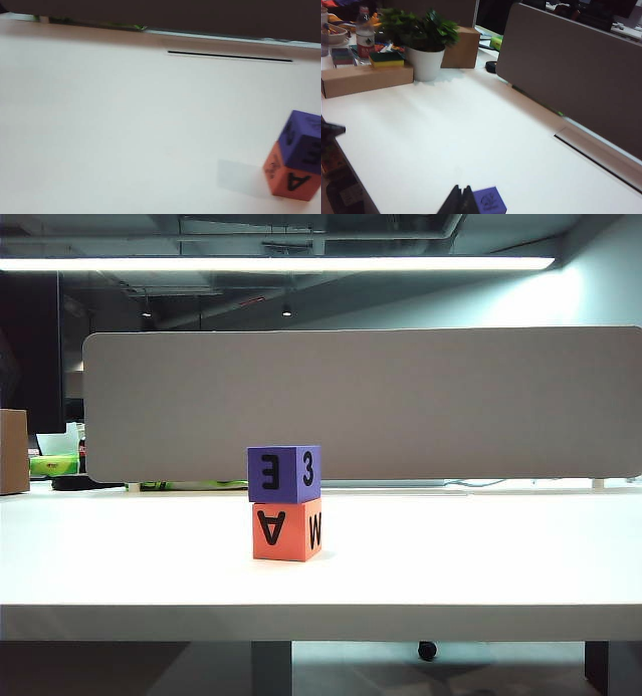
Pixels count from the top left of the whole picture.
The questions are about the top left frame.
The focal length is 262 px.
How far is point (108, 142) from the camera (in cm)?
37.2
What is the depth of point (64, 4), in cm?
67.9
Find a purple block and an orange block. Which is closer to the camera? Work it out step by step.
Purple block: at (310, 142), depth ≈ 28.8 cm
Orange block: at (290, 177), depth ≈ 32.1 cm
Comparison: 28.8 < 32.1
Answer: purple block
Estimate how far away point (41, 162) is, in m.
0.328
